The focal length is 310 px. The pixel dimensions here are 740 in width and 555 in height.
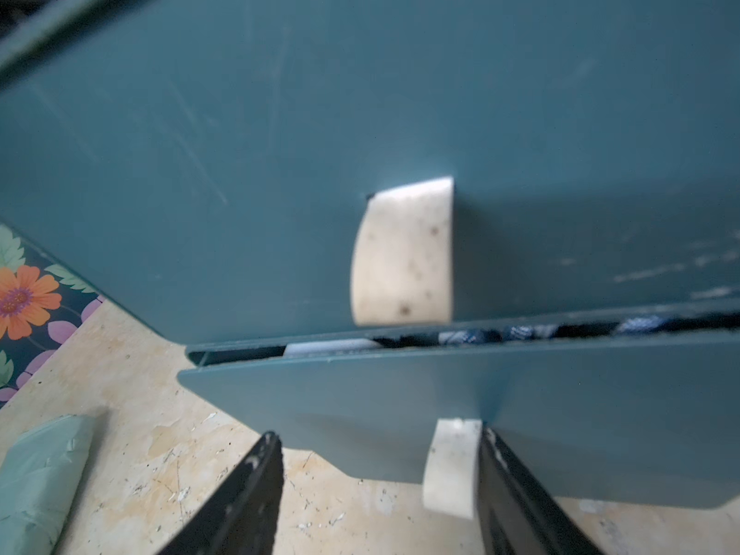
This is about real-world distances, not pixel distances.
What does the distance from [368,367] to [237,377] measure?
0.148 feet

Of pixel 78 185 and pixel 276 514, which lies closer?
pixel 78 185

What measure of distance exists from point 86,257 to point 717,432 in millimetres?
167

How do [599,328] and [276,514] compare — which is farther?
[276,514]

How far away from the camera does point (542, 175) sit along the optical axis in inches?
1.87

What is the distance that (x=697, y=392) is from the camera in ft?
0.234

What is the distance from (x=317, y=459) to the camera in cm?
21.9

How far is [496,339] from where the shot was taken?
0.074m

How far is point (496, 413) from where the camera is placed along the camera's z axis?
0.092 metres

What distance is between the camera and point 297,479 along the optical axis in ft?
0.708

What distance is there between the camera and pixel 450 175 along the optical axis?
0.049m

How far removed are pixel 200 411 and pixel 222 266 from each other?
0.276m

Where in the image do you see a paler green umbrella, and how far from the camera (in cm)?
(32, 479), 25.2 cm

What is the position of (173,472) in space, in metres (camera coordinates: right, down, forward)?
(-0.162, 0.150, 0.256)

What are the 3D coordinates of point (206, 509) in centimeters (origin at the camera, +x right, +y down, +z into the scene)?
(-3.4, 4.4, 6.4)

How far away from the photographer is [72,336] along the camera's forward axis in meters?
0.472

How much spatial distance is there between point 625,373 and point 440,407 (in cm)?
4.6

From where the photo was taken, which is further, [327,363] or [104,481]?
[104,481]
